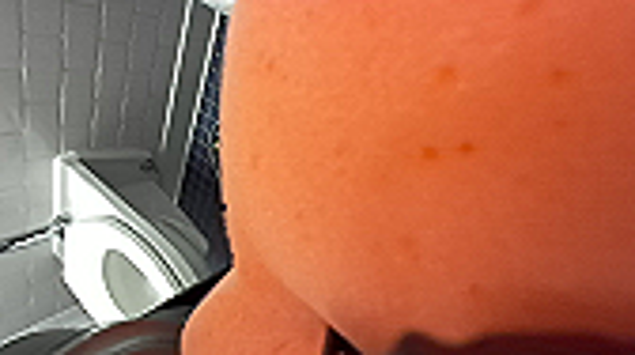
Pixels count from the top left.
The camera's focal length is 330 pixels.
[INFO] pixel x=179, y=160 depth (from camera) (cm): 133
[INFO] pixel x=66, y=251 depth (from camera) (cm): 105
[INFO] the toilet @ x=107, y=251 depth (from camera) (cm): 96
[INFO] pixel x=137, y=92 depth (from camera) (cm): 111
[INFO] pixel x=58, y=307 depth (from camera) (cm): 126
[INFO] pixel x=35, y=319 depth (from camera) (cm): 121
